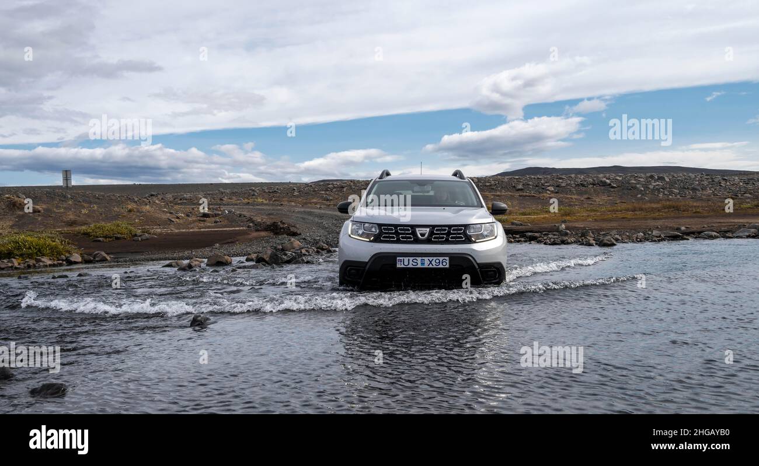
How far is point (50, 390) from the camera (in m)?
4.066
